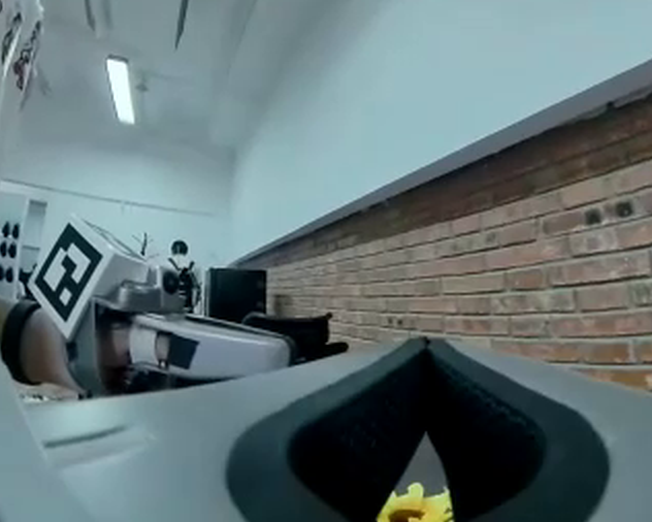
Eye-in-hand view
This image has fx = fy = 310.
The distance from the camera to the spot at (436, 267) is 0.94 metres.
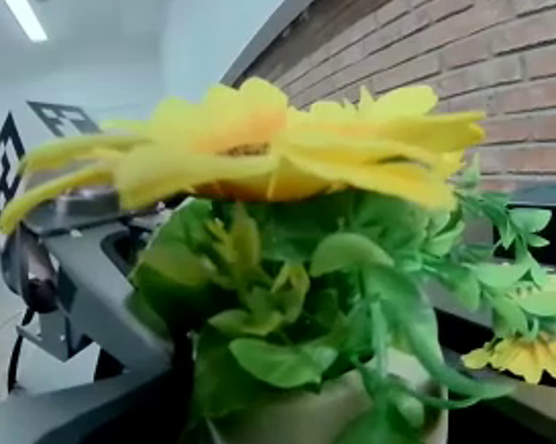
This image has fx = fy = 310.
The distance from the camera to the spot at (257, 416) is 0.07 metres.
